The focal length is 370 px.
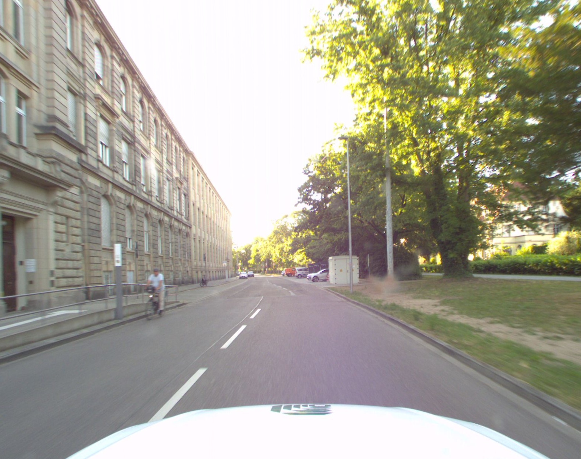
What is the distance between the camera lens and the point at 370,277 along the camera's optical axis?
38.8 m

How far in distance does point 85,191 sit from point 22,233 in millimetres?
6399

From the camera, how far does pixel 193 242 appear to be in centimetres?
4456

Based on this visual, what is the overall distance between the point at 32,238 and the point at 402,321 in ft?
40.9

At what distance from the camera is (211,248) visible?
59794 millimetres

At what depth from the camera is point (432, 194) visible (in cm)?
2190

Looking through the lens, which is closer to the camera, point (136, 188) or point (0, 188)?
point (0, 188)

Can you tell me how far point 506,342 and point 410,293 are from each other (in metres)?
11.7

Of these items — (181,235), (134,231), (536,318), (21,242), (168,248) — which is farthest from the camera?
(181,235)

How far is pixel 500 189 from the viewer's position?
24663 millimetres

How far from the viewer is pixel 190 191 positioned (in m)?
44.4

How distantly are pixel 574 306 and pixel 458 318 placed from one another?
323cm

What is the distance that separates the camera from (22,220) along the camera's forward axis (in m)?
13.0

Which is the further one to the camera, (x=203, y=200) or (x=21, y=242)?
(x=203, y=200)

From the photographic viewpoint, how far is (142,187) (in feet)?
94.7

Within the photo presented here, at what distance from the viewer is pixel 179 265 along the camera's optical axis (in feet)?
122

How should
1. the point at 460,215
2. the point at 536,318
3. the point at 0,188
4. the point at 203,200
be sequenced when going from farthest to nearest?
the point at 203,200 → the point at 460,215 → the point at 0,188 → the point at 536,318

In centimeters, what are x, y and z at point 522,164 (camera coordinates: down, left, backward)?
(-175, -647, -1038)

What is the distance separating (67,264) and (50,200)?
2.70 metres

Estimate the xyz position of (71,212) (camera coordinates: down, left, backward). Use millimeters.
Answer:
(-623, 8930, -15270)

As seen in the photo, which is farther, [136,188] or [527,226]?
[136,188]

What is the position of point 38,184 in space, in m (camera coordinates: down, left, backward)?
(-1.46, 8.61, -12.94)

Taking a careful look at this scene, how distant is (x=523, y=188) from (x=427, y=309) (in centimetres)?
491
